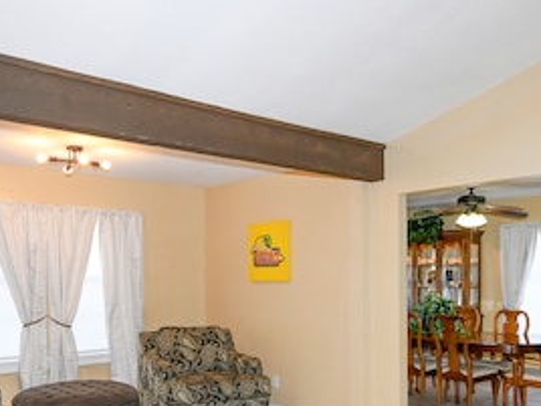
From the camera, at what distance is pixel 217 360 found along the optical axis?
529 centimetres

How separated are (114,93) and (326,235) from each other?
2.60 m

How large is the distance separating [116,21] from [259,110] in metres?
1.21

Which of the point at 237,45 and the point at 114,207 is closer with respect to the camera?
the point at 237,45

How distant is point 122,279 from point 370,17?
12.6 ft

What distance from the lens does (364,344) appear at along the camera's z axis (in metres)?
4.76

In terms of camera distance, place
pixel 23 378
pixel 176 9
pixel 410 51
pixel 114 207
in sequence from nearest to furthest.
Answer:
1. pixel 176 9
2. pixel 410 51
3. pixel 23 378
4. pixel 114 207

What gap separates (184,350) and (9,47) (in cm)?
329

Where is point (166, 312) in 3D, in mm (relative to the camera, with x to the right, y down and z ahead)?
(-1189, 1269, 6207)

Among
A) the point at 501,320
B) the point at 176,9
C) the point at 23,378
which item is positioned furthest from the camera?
the point at 501,320

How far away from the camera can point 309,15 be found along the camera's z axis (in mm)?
3052

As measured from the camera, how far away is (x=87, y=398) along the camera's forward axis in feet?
13.7

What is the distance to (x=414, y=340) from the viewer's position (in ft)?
19.5

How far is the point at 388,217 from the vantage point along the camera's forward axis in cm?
474

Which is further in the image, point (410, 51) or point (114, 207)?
point (114, 207)

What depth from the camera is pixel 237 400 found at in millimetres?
4741

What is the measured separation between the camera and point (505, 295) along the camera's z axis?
7.40 meters

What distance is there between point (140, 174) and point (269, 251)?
1536 mm

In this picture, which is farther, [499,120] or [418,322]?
[418,322]

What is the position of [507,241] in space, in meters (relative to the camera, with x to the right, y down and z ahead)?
(3.18, 0.55, 7.42)

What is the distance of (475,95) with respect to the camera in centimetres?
416

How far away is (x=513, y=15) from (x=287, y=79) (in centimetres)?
133

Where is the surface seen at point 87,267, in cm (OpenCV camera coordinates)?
(-189, 69, 567)
